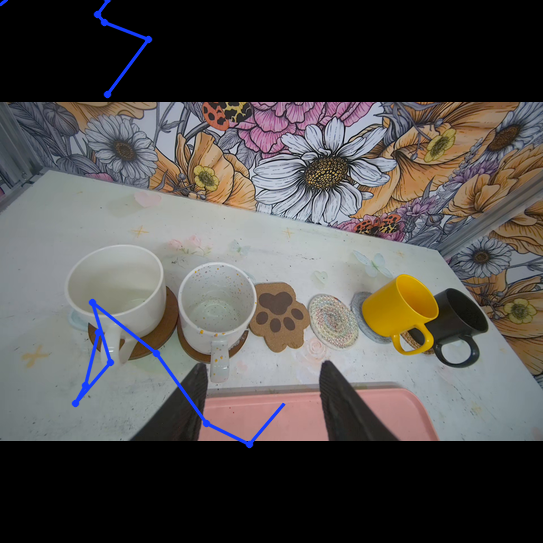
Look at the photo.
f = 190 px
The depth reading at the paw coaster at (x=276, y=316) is 34.0 cm.
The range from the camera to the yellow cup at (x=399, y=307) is 31.9 cm.
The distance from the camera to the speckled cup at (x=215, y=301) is 30.7 cm.
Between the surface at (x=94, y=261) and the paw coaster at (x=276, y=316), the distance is 25.9 cm.
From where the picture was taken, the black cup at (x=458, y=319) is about 33.2 cm away.
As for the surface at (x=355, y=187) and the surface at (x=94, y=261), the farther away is the surface at (x=355, y=187).
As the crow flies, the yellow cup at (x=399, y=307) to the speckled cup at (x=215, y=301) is 30.6 cm.
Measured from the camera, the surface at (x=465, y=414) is 34.5 cm away.
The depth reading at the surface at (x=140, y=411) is 22.5 cm.
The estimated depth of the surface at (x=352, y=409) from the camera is 6.8 cm.
